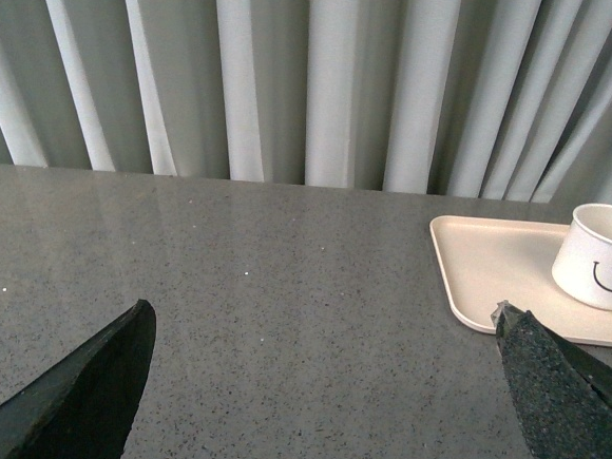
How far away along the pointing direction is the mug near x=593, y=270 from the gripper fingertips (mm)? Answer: Measured along the approach axis, the fingertips are short of the mug near x=593, y=270 by 264 mm.
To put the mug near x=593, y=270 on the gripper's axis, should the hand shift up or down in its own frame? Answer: In gripper coordinates, pointing straight at the mug near x=593, y=270 requires the gripper to move down.
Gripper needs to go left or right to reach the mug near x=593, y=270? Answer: Relative to my fingers, the mug near x=593, y=270 is on my right.
